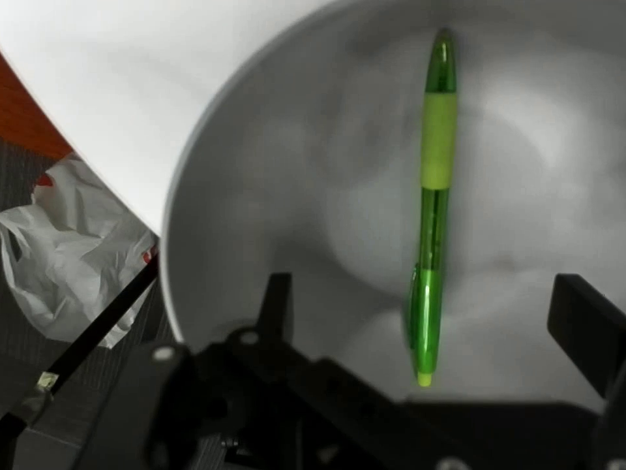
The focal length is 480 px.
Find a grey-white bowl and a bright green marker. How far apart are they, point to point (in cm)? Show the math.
Grey-white bowl: pixel (301, 164), depth ≈ 17.1 cm
Bright green marker: pixel (432, 222), depth ≈ 17.4 cm
Offset across the image ≈ 5.2 cm
Depth offset = 17.4 − 17.1 = 0.3 cm
Distance = √(offset across the image² + depth offset²) = √(5.2² + 0.3²) = 5.2 cm
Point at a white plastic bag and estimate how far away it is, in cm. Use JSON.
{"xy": [79, 254], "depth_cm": 80.0}
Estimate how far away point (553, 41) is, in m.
0.142
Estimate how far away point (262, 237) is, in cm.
16.8
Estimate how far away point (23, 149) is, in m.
1.006
